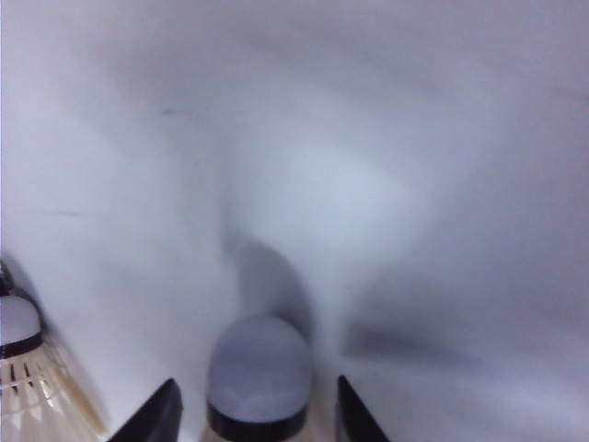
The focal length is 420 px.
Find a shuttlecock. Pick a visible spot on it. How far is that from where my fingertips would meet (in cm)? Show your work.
Where the fingertips would meet: at (260, 382), depth ≈ 9.6 cm
Shuttlecock: at (259, 390), depth ≈ 9.4 cm
Forward = object depth - fingertip depth = 9.4 - 9.6 = -0.2 cm
Right of the fingertips ≈ 0.0 cm
Down from the fingertips ≈ 0.1 cm
Distance = √(forward² + right² + down²) = √((-0.2)² + 0.0² + 0.1²) = 0.2 cm
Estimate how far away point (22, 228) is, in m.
0.181
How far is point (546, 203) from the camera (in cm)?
7.1
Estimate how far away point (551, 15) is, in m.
0.061
